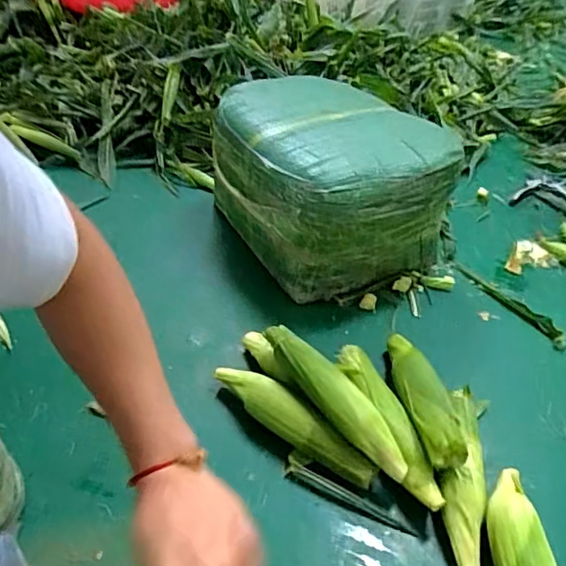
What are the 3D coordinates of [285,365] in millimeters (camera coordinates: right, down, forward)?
(4, 113, 730)

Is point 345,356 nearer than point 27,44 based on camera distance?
Yes

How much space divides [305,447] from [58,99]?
109.7 centimetres

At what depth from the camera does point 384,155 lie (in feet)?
2.83

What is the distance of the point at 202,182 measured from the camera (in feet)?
3.97

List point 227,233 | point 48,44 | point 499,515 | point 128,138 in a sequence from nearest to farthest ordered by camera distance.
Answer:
point 499,515, point 227,233, point 128,138, point 48,44

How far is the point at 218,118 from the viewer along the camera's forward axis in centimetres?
97.9

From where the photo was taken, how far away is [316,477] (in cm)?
67.1

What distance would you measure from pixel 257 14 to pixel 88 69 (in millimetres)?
509

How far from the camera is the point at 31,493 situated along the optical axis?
65.3 centimetres

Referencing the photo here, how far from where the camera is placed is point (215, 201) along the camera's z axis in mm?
1127

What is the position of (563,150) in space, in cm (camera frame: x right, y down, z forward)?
(73.8, -34.9, 140.7)

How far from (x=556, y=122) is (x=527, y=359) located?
2.959ft

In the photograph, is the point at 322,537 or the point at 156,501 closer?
the point at 156,501

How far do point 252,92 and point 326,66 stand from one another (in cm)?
39.5

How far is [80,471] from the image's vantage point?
2.197ft

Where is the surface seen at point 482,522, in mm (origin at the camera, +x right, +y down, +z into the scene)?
(230, 277, 618)

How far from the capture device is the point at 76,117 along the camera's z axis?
131.8 cm

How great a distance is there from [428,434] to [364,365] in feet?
0.51

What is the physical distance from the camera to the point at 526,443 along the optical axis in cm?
73.6

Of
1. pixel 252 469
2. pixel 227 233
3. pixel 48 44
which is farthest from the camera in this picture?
pixel 48 44

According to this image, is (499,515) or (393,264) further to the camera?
(393,264)

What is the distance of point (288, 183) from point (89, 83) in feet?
2.64
